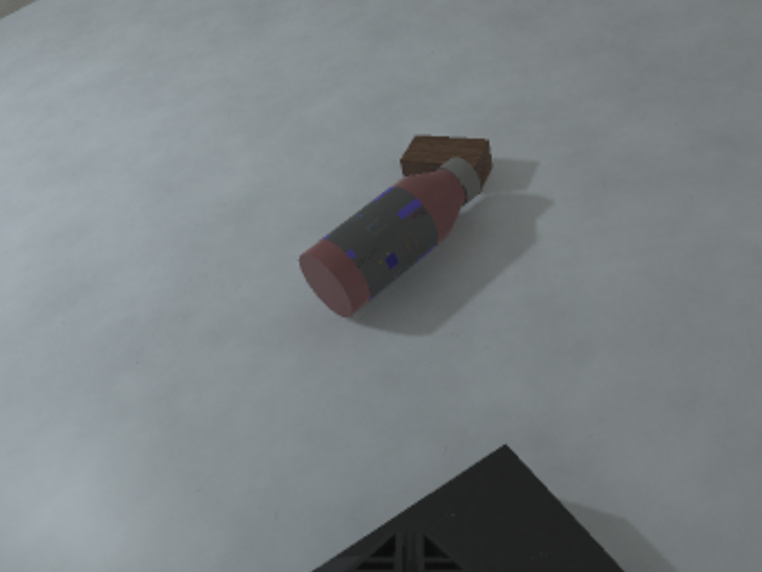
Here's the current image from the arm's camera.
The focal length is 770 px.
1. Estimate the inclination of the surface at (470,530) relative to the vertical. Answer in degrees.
Approx. 90 deg.
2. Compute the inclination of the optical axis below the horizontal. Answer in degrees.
Approx. 42 deg.
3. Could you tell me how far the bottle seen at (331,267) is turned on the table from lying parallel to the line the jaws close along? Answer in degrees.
Approx. 45 deg.
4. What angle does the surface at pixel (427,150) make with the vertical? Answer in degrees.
Approx. 89 deg.
